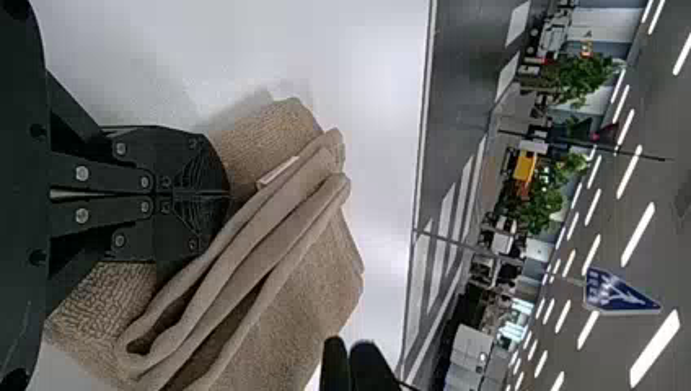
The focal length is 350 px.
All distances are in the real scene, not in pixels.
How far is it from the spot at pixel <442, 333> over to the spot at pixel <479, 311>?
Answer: approx. 1.63m
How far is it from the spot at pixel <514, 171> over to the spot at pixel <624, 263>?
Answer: approx. 3.51m
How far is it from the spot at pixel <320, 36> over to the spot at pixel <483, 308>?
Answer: approx. 10.03m
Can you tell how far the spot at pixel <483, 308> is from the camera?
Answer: approx. 9.12m
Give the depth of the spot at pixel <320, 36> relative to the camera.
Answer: approx. 0.28m
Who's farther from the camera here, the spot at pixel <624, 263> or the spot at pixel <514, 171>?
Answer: the spot at pixel <514, 171>
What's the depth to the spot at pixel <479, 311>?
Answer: approx. 8.99m
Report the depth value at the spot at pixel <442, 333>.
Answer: approx. 7.95m
